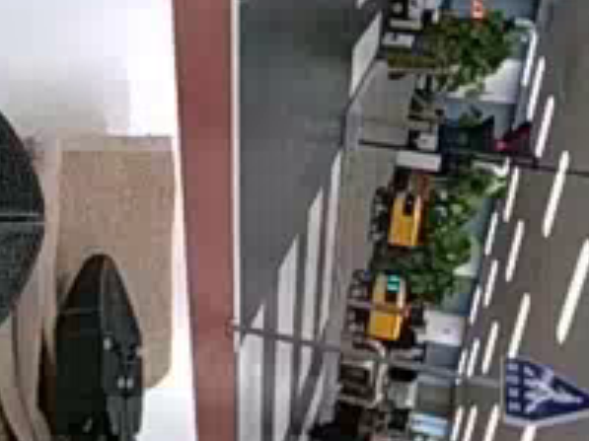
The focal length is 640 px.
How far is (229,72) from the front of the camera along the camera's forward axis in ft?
10.46

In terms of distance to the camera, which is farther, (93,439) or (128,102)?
(128,102)

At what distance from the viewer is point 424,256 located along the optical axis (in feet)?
36.75

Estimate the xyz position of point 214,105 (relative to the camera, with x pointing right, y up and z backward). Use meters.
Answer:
(-0.385, 0.550, -3.045)

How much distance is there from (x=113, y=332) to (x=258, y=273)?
4.01 meters

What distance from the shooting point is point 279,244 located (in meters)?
4.77

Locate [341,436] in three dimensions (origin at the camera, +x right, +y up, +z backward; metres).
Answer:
(0.688, -3.205, -9.549)

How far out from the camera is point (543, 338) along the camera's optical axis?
8.41 m

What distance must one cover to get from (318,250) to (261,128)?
8.748 ft

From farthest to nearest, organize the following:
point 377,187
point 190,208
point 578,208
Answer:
point 377,187 > point 578,208 > point 190,208

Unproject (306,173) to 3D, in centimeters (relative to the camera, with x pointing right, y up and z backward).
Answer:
(8.9, 39.0, -532.0)

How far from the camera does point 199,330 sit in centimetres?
334.7

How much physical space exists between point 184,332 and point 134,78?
0.968ft

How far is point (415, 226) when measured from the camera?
1002.4cm

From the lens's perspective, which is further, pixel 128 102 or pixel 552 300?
pixel 552 300

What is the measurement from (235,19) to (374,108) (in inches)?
208.73

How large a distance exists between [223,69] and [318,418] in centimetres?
631.1

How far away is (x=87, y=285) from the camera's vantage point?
1.109 ft

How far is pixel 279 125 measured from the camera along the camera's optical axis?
4258mm

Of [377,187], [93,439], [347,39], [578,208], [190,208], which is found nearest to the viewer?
[93,439]

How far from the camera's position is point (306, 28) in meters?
4.56

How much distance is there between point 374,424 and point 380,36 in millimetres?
5941
